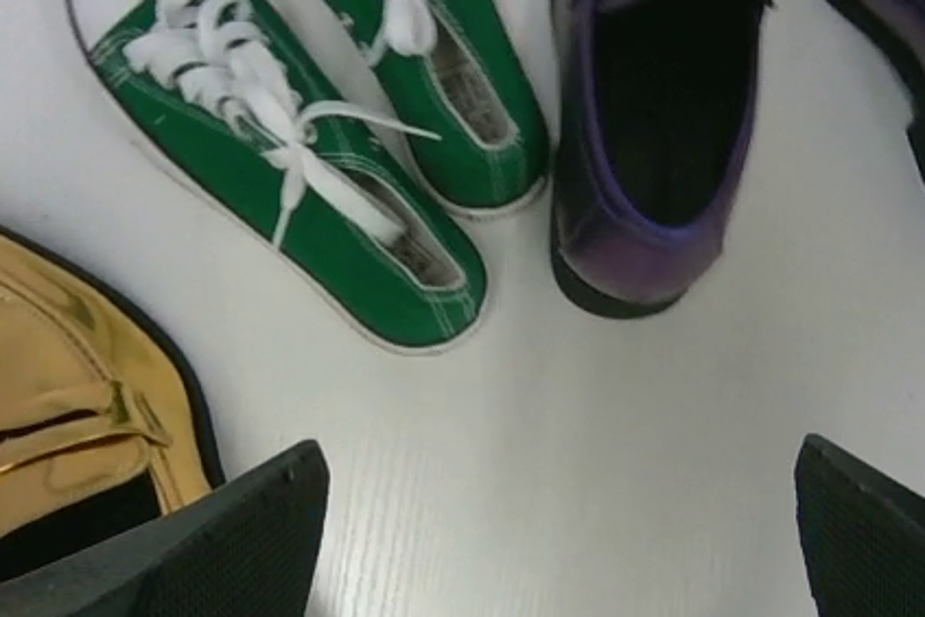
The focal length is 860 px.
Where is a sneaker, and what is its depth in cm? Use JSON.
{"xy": [180, 38], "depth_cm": 36.4}
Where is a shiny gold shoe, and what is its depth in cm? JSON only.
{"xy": [57, 410], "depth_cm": 33.1}
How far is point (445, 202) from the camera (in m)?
0.401
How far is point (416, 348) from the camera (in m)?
0.391
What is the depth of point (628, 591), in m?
0.405
